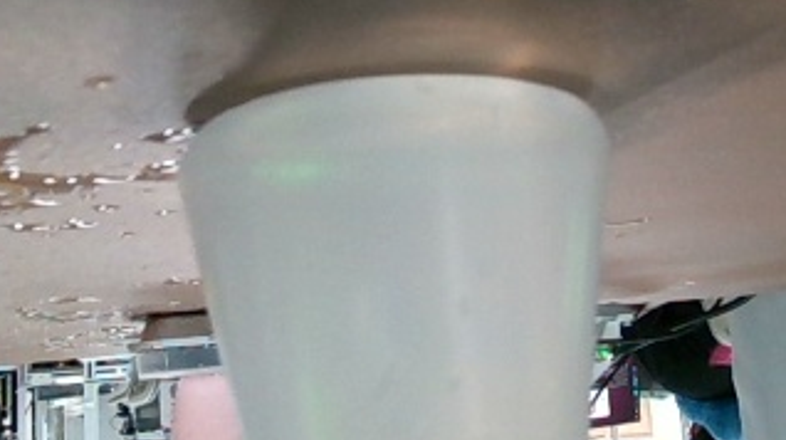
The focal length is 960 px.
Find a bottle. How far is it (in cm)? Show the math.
Pixel: (406, 344)
Edge pixels: (238, 406), (582, 406)
Apparent span = 582 − 238 = 344 px
True span ≈ 5.0 cm
Depth = focal length × true span / apparent span = 960 × 5.0 / 344 = 14.0 cm
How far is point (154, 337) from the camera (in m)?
0.583
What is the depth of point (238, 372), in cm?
14.0
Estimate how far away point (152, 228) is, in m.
0.251
